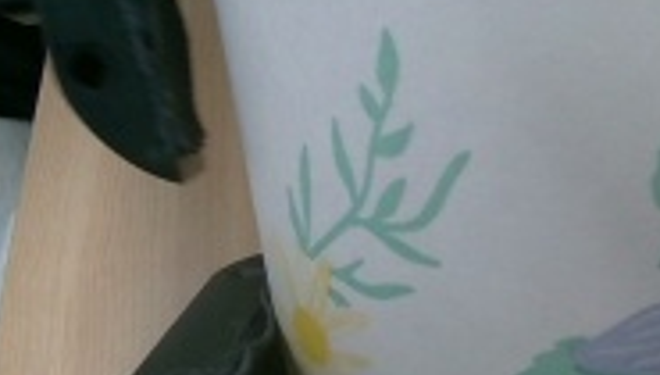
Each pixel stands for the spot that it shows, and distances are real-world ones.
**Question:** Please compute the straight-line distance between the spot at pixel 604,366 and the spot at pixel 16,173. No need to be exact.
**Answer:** Around 0.27m

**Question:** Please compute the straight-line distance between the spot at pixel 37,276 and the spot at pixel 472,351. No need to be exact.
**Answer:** Around 0.21m

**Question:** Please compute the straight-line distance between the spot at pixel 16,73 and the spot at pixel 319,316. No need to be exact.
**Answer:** Around 0.27m

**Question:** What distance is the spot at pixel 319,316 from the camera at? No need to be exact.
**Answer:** Around 0.07m

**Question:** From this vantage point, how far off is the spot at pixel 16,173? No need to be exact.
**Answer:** Around 0.30m

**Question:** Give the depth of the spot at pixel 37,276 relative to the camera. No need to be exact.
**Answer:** Around 0.24m

